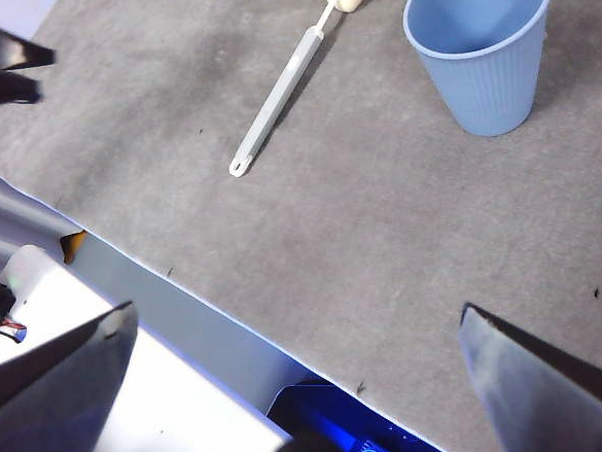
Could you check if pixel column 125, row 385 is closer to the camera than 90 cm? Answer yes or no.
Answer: Yes
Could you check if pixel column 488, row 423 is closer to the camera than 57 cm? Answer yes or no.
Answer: Yes
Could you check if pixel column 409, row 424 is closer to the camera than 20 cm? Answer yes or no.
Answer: No
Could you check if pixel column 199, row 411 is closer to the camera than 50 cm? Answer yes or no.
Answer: Yes
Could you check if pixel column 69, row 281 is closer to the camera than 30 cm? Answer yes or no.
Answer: No
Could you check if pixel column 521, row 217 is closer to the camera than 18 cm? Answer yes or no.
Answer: No
